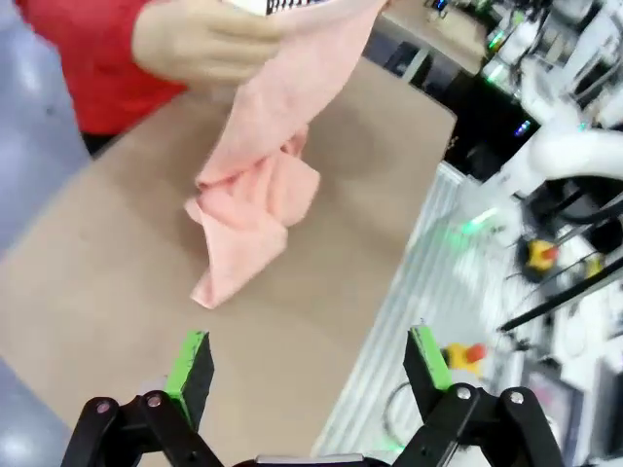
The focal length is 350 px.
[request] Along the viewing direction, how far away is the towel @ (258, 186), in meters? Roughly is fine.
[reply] Approx. 0.53 meters.
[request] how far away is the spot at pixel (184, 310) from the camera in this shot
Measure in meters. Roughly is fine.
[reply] Approx. 0.52 meters.
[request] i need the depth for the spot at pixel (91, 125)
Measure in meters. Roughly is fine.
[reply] Approx. 0.68 meters.
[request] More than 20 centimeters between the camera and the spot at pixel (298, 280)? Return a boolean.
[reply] True
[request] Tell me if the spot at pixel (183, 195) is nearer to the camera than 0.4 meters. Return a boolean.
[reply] False
